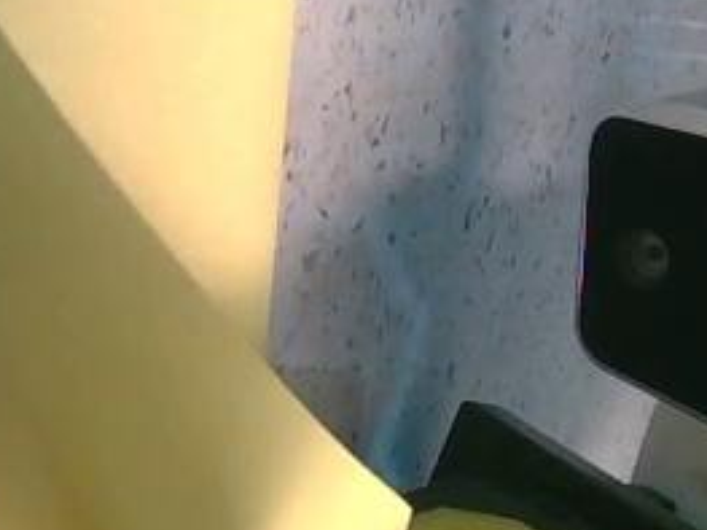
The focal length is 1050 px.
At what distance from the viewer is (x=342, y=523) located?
118 mm

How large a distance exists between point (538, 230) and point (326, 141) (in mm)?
112

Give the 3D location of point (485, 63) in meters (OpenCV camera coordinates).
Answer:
(0.024, -0.038, 0.202)

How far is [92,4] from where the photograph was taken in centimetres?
10.1

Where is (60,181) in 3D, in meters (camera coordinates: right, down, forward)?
(-0.025, -0.007, 0.086)

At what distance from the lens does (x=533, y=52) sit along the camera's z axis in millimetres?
225

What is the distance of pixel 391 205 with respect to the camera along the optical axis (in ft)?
0.579

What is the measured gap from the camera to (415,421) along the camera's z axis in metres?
0.207

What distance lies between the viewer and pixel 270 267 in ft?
0.465

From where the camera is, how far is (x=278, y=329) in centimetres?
15.0

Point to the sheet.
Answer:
(87, 168)

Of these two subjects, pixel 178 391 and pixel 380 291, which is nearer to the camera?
pixel 178 391

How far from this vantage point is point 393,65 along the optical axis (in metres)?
0.167

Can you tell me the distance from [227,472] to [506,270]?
145 millimetres

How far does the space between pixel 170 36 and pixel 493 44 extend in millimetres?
103

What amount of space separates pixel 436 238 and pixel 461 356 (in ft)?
0.117

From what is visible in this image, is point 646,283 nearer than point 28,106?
No

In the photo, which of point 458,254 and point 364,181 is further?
point 458,254
